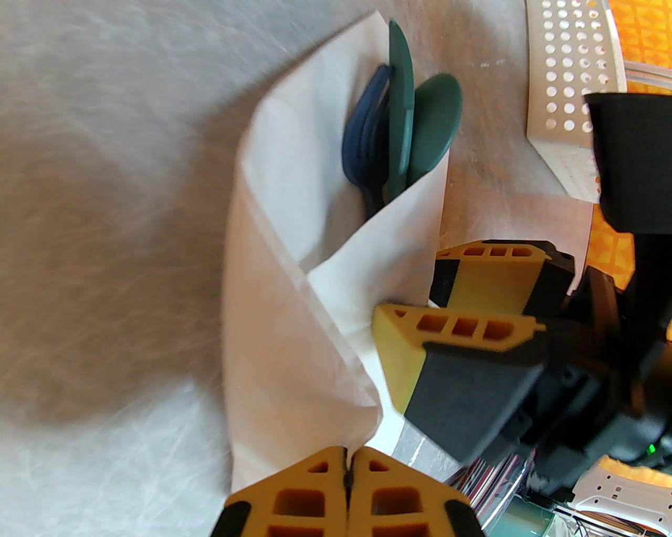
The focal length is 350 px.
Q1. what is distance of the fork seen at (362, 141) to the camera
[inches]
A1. The camera is 4.5 in from the fork seen at (362, 141).

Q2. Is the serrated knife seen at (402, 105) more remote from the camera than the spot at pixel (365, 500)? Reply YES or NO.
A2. YES

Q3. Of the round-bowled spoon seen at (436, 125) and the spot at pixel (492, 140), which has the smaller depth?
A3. The round-bowled spoon seen at (436, 125) is in front.

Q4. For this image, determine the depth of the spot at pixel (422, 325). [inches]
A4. 4.6 in from the camera.

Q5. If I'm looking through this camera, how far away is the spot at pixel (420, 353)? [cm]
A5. I'd estimate 10.2 cm.

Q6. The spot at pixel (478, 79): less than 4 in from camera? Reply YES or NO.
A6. NO

